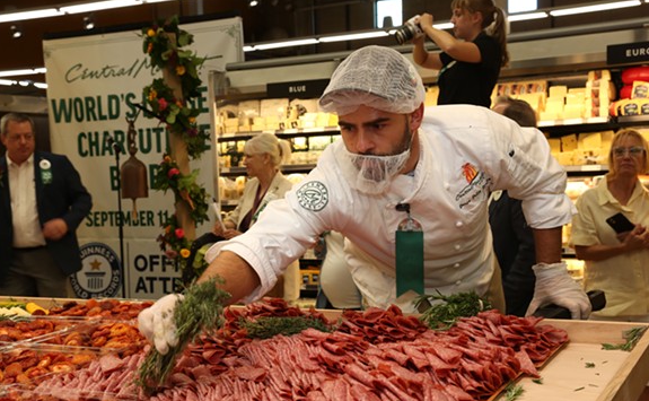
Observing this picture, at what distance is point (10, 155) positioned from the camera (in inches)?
230

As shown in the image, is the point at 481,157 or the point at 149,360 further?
the point at 481,157

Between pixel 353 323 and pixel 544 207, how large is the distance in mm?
975

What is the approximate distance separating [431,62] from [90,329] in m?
2.56

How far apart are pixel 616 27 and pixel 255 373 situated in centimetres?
475

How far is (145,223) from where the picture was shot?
318 inches

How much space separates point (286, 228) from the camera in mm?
2390

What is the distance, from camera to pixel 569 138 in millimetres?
6000

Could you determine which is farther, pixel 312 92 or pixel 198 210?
pixel 312 92

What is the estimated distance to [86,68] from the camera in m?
8.36

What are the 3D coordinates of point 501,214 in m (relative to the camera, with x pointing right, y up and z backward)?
(0.84, -0.06, -3.59)

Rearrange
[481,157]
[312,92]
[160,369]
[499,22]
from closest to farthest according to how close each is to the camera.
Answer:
[160,369]
[481,157]
[499,22]
[312,92]

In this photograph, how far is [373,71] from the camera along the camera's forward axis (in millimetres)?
2396

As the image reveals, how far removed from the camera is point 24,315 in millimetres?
3089

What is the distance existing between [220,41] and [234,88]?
2.21ft

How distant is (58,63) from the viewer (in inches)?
338

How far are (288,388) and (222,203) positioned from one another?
591 centimetres

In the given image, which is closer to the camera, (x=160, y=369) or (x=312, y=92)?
(x=160, y=369)

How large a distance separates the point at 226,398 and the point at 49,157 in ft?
15.5

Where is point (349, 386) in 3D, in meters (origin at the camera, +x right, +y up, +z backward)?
(0.05, -0.40, -1.65)

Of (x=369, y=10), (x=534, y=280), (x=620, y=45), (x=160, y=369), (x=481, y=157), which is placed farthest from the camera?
(x=369, y=10)

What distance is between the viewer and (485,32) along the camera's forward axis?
4007 millimetres

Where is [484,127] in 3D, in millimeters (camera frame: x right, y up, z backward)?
(556, 255, -2638)
